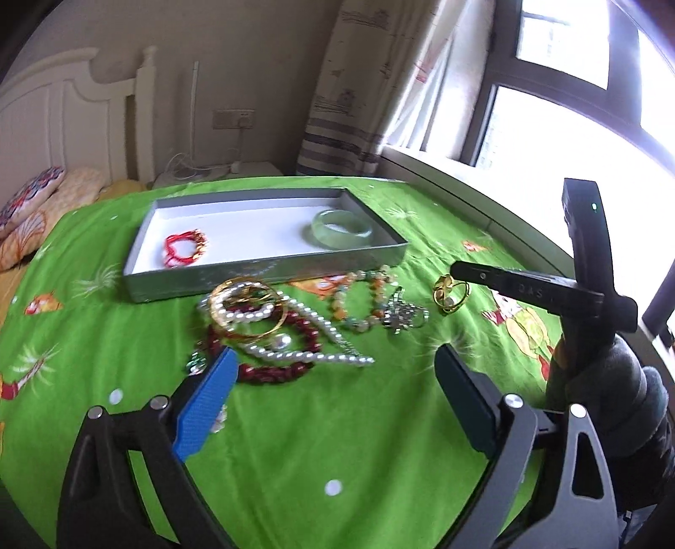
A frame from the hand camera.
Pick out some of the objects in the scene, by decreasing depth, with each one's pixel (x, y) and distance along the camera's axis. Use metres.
- green jade bangle: [333, 229], 0.349 m
- gray shallow box: [265, 235], 0.309 m
- green gem jewelry: [378, 279], 0.273 m
- silver brooch: [399, 314], 0.242 m
- red string bracelet: [172, 259], 0.231 m
- gold ring-shaped jewelry: [237, 290], 0.208 m
- green gem jewelry: [197, 363], 0.160 m

